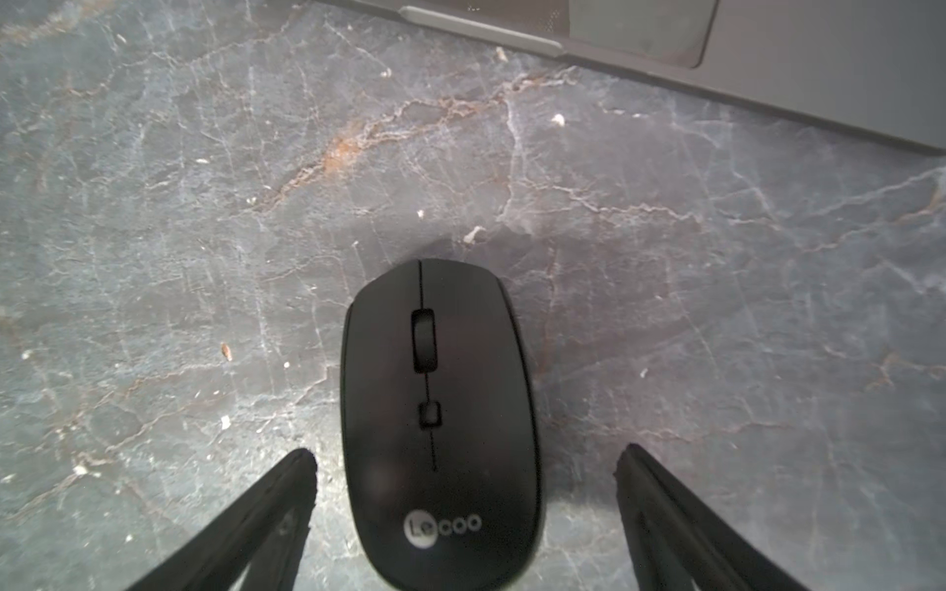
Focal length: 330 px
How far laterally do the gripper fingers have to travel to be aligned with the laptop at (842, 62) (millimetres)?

right: 122 mm

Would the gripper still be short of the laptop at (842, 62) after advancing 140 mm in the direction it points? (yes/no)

no

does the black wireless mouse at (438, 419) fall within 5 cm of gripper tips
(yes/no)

yes

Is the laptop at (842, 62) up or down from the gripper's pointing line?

up

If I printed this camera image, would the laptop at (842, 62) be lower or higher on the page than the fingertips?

higher

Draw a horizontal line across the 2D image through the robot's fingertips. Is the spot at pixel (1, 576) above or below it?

below

